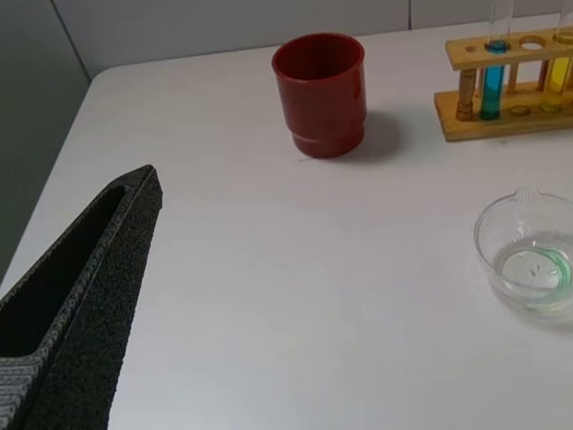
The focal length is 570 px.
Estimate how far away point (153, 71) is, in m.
0.677
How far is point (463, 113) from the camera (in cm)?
53.2
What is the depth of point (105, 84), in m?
0.669
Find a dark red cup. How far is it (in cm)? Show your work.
Pixel: (318, 61)
Endpoints: (316, 33), (322, 157)
Size in pixels = √((322 − 316)² + (157 − 33)²) = 124 px
Physical size ≈ 11.5 cm
Distance = focal length × physical size / size in pixels = 570 × 11.5 / 124 = 52.9 cm
